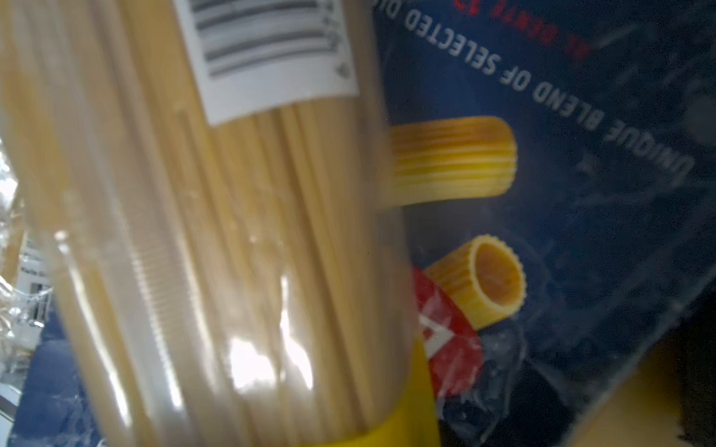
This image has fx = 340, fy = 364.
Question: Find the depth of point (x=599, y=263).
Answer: About 0.079 m.

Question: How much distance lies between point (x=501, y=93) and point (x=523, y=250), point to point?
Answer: About 0.032 m.

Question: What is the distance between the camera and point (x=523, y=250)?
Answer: About 0.079 m.

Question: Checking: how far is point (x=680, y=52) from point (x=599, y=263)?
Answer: About 0.041 m.

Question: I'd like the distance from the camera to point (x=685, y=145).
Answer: About 0.076 m.

